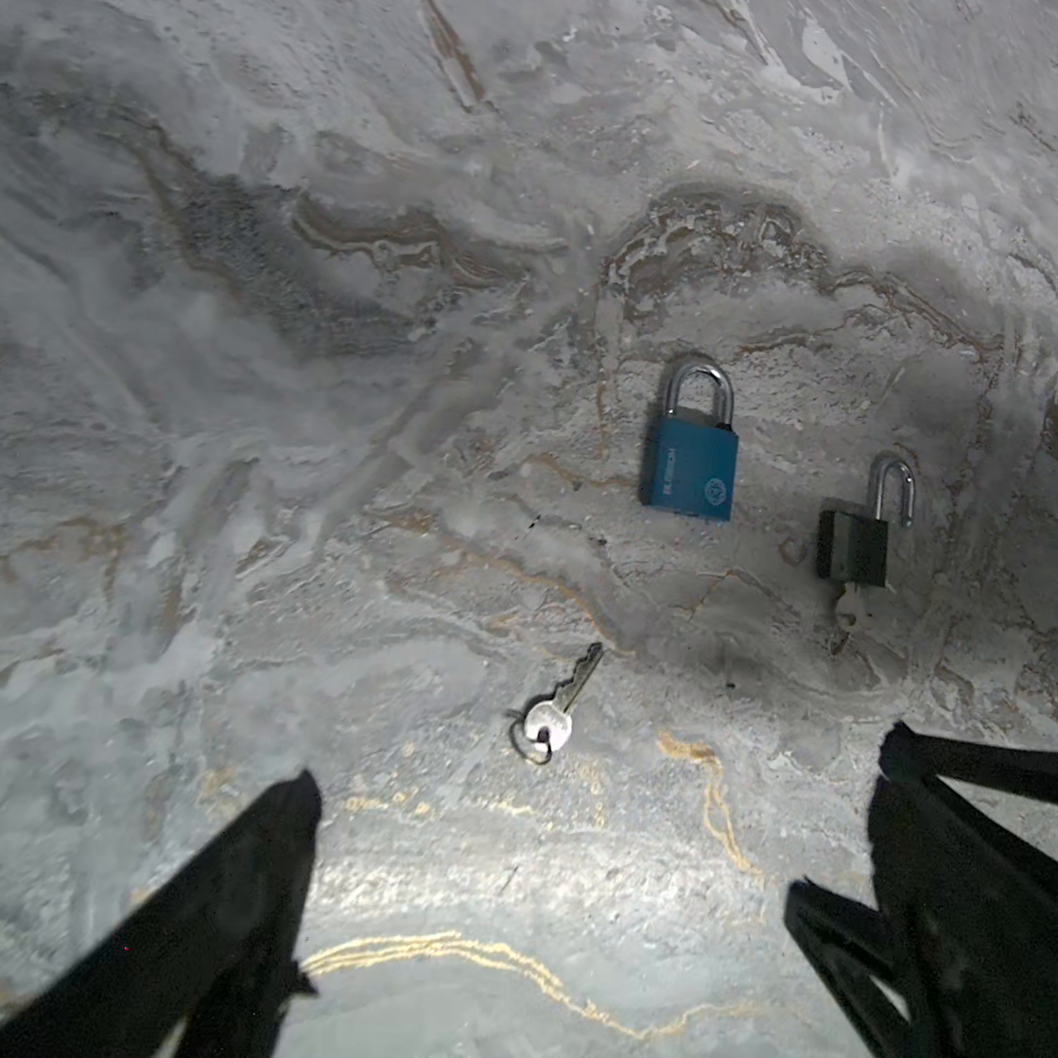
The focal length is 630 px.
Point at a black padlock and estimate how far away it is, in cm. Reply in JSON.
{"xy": [855, 539], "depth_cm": 27.8}
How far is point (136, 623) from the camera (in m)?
0.202
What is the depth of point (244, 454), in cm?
21.7
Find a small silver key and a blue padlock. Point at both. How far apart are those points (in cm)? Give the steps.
Small silver key: pixel (546, 720), depth ≈ 23.8 cm
Blue padlock: pixel (698, 452), depth ≈ 25.6 cm
Gap across the image ≈ 11.2 cm
Depth gap = 25.6 − 23.8 = 1.8 cm
Total distance = √(gap across the image² + depth gap²) = √(11.2² + 1.8²) = 11.3 cm
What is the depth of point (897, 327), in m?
0.313
